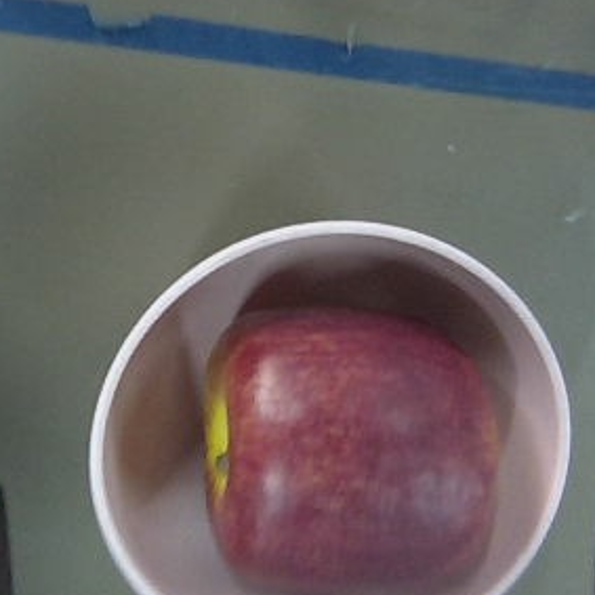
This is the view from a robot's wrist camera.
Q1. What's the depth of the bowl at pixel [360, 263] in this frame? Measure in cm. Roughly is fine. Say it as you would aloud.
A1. twenty-six centimetres

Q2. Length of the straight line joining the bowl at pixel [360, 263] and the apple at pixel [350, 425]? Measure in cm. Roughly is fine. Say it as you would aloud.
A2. five centimetres

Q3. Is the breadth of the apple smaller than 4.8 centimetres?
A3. no

